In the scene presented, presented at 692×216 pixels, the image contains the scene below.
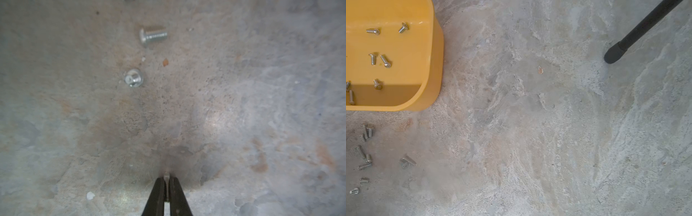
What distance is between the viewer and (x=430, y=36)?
9.25 inches

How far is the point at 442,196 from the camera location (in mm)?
264

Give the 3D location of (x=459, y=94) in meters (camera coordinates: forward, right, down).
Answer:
(0.291, -0.095, -0.019)

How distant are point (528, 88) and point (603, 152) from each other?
134 mm

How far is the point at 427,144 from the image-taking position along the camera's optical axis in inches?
10.93

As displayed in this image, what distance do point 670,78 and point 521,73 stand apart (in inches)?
7.86

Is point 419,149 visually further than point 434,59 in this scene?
Yes

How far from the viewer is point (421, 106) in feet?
0.828

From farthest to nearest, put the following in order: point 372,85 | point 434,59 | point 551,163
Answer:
point 372,85
point 551,163
point 434,59

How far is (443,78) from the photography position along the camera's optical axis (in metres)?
0.296

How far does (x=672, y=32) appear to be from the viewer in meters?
0.301

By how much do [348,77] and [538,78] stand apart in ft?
1.056

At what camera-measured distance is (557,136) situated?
27.8 cm

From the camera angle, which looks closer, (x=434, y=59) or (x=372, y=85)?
(x=434, y=59)

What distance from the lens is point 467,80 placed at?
29.4 centimetres

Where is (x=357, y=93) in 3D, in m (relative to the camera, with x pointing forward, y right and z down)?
(0.291, -0.276, -0.024)

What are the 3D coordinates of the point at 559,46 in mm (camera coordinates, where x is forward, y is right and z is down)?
(300, 56, -83)

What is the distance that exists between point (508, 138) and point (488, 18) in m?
0.182

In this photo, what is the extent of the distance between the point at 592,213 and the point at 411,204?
26.7 centimetres

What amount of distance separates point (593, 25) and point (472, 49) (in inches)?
7.17

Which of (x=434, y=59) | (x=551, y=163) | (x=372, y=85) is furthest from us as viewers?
(x=372, y=85)

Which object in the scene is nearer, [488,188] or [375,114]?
[488,188]

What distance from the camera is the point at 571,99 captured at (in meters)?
0.286
